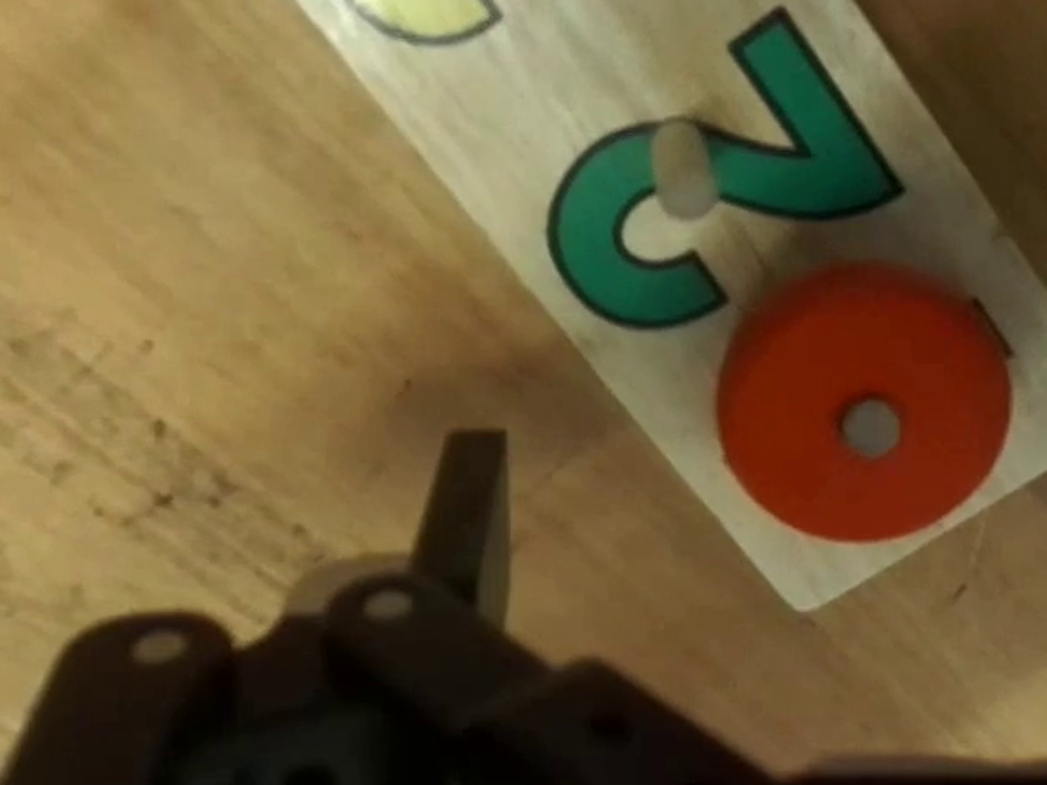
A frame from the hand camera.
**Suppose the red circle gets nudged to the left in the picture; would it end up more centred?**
yes

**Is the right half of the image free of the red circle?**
no

